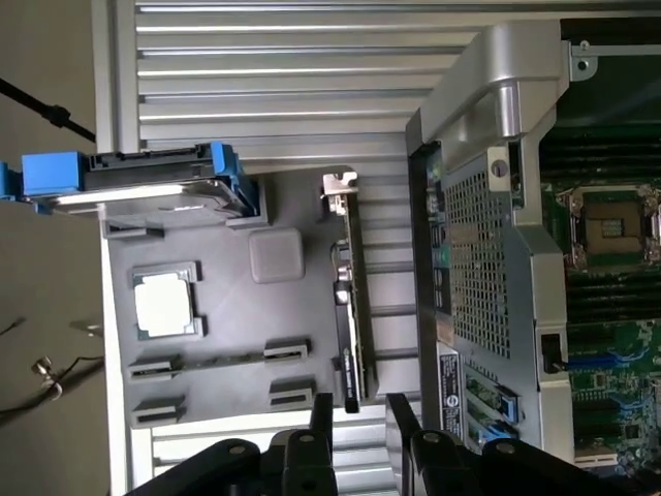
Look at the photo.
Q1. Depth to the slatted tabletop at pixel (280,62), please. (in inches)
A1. roughly 14.5 inches

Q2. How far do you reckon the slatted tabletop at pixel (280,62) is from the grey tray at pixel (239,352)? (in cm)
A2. roughly 26.3 centimetres

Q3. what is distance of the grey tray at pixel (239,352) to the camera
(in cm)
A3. roughly 35.2 centimetres

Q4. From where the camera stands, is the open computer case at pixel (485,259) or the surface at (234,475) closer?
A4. the surface at (234,475)

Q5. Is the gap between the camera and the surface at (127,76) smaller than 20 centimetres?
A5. no

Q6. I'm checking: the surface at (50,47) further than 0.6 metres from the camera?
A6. yes

